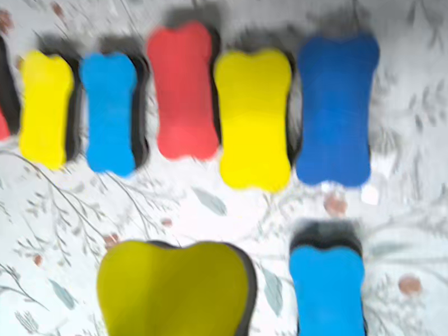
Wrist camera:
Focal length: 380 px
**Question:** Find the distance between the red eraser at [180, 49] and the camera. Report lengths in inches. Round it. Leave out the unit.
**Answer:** 8

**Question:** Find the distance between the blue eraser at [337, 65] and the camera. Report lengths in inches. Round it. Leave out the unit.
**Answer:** 7

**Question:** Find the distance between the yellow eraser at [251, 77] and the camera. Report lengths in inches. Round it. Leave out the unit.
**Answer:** 8

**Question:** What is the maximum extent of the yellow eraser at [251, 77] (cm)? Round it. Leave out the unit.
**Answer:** 7

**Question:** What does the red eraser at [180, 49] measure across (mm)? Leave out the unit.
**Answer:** 32

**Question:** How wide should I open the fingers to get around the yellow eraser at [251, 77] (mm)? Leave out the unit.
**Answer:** 34

